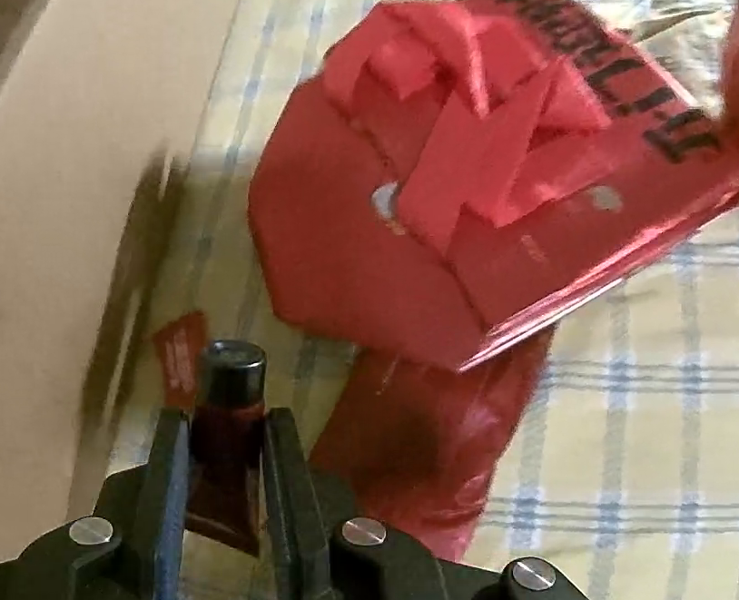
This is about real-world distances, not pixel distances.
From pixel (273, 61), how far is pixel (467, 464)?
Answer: 216 millimeters
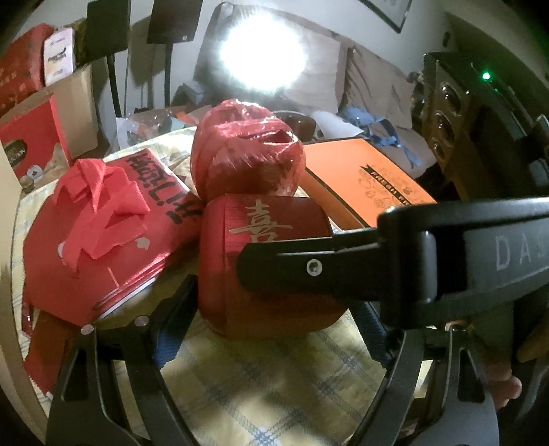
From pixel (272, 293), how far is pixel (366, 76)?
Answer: 1447 millimeters
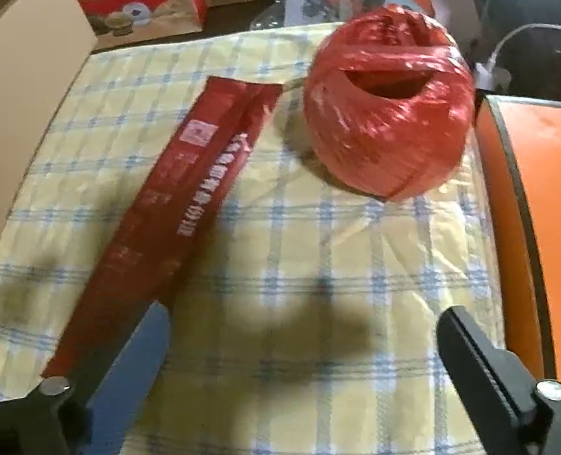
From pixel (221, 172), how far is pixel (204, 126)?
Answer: 48 millimeters
